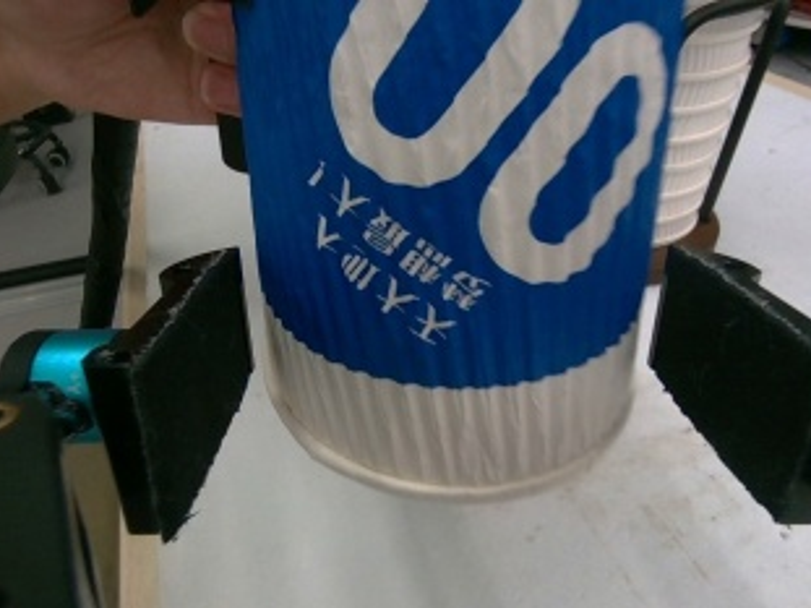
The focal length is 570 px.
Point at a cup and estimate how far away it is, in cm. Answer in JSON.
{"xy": [455, 123], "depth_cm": 7.3}
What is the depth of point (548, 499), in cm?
20.1
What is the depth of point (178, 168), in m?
0.412
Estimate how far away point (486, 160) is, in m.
0.070
